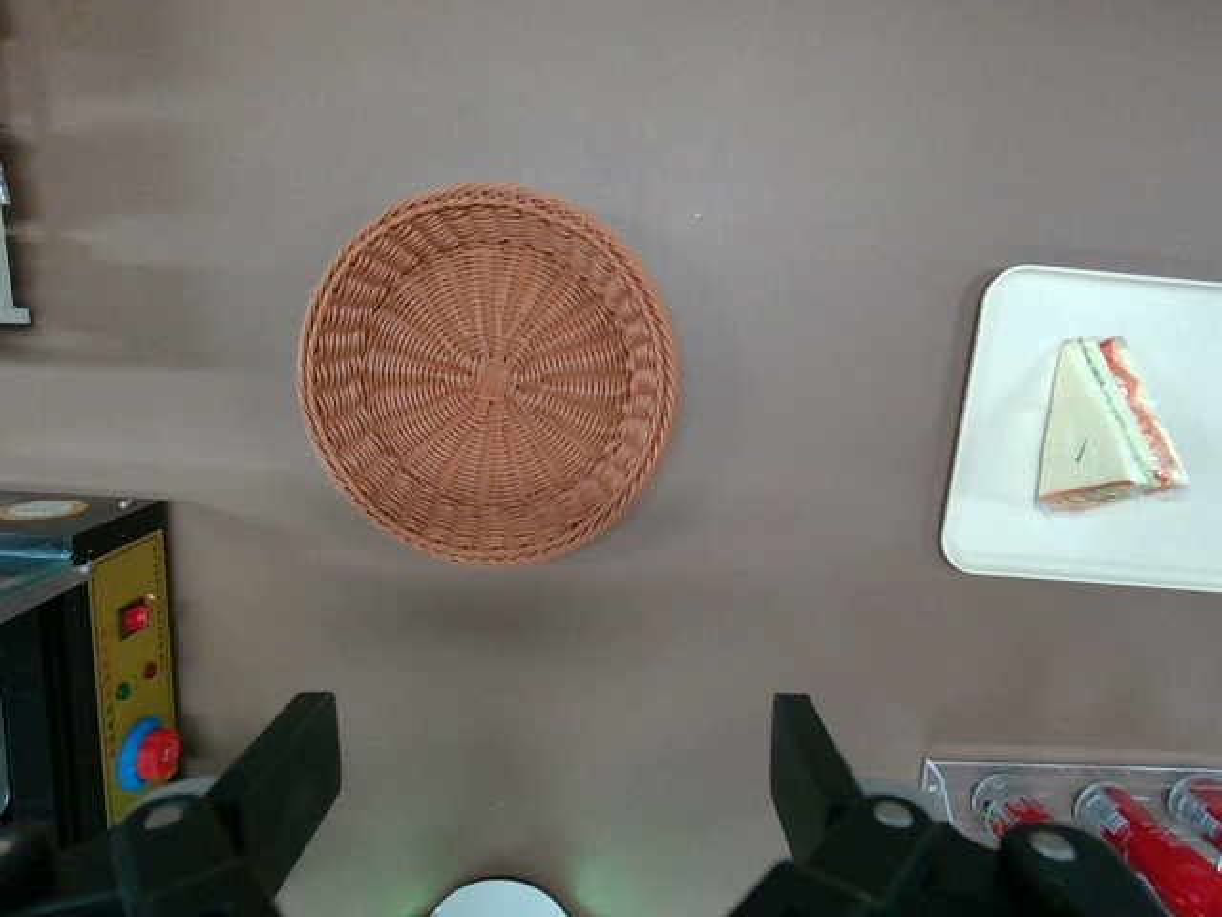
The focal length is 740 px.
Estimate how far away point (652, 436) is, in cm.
58.1
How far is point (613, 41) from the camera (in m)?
0.574
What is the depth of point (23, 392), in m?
0.621
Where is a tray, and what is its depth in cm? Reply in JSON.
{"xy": [1012, 480], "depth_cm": 64.3}
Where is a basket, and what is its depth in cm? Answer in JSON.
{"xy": [487, 373], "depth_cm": 61.0}
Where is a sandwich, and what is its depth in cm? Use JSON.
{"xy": [1106, 425], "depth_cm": 56.3}
